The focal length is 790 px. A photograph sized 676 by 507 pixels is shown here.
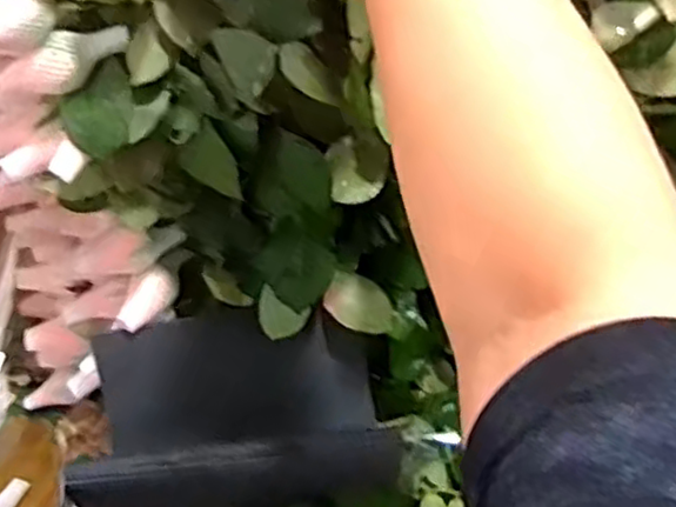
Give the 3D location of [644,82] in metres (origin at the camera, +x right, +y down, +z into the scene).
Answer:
(0.195, -0.110, 0.531)

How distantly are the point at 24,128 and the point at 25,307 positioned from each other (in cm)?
29.5

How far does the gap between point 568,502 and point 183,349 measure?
0.456 meters

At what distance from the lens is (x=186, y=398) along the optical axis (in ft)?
2.035

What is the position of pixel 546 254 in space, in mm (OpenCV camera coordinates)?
(61, 0, 245)

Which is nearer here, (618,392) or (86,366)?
(618,392)

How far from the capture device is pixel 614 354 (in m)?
0.224

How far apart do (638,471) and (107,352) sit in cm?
48.6

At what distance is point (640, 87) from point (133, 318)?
388 mm

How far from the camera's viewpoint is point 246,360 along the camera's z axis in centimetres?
62.3

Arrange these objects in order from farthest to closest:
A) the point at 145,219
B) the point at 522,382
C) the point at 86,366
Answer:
1. the point at 86,366
2. the point at 145,219
3. the point at 522,382

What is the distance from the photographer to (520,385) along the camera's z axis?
0.237 meters

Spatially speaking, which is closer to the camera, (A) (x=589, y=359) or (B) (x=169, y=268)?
(A) (x=589, y=359)

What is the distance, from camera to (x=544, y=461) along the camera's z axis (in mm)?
214

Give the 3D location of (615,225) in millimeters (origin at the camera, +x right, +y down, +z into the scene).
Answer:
(80, -8, 241)

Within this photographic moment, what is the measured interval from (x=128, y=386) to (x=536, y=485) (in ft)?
1.520

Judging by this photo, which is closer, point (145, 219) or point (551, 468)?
point (551, 468)

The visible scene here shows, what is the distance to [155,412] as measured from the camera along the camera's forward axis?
619 mm

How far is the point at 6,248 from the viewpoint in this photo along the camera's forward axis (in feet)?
2.533

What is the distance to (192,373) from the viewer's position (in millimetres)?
622

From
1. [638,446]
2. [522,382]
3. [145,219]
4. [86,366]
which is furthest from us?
[86,366]

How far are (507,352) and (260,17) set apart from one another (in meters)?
0.263

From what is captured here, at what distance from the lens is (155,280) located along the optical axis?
59.3cm
